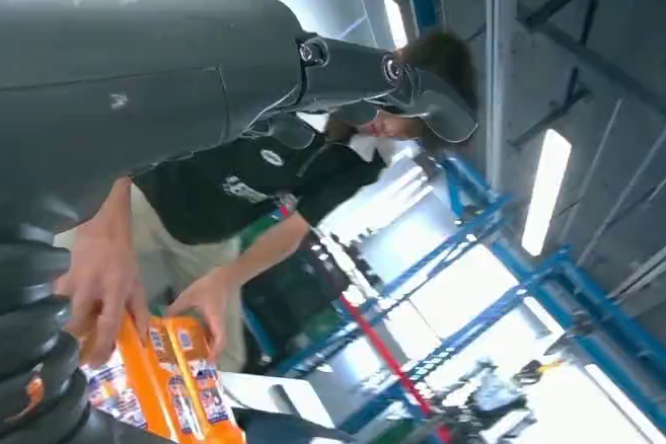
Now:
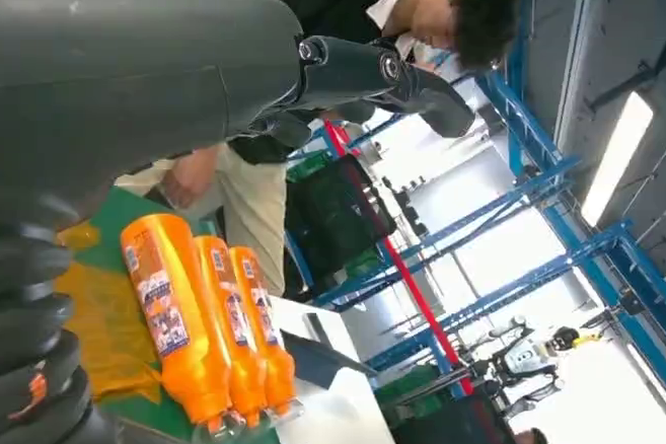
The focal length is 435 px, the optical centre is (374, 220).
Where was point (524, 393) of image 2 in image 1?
[501, 433]
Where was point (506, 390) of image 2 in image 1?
[483, 433]
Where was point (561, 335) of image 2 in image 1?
[528, 367]
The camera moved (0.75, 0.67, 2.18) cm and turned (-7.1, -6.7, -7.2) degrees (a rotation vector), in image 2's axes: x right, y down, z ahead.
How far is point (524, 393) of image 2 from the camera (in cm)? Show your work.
Match in image 1: (501, 433)
Lens distortion: small
With the camera's turn undone = (501, 433) rotated by (7.1, 6.7, 7.2) degrees = (525, 393)
Disparity in x = 525 - 524 = 1 px, too small to triangulate
Depth by eye: about 305.8 cm
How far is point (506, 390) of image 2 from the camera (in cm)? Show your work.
Match in image 1: (483, 433)
Lens distortion: small
With the camera's turn undone = (483, 433) rotated by (7.1, 6.7, 7.2) degrees = (507, 390)
Disparity in x = 507 - 506 = 1 px, too small to triangulate
Depth by eye: about 306.7 cm
